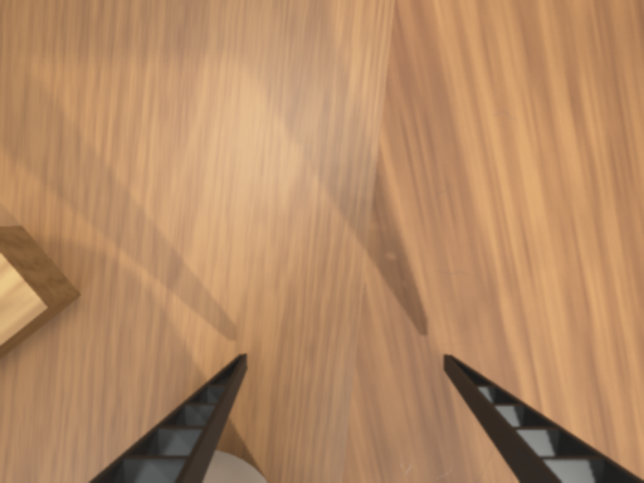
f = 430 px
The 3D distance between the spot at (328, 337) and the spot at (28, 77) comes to 5.9 inches.
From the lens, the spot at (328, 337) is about 6.7 inches away.
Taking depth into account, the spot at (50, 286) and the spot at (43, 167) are 1.8 inches apart.
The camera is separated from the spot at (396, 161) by 6.5 inches.
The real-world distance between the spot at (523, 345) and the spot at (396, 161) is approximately 3.6 inches.
